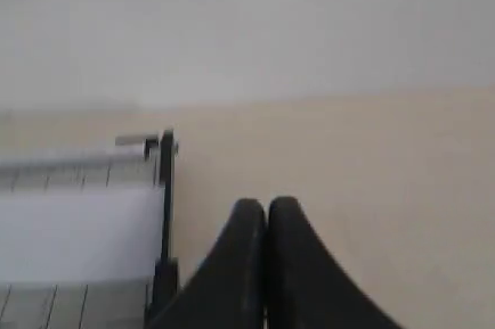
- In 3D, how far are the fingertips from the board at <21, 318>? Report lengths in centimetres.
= 30.3
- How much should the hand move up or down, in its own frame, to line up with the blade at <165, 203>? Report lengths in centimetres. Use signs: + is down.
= 17.3
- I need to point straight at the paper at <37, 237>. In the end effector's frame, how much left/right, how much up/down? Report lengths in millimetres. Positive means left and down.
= 170, 182
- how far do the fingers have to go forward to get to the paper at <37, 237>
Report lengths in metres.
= 0.258
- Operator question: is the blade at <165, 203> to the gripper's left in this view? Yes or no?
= Yes.
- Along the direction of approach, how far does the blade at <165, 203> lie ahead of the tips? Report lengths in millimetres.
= 290
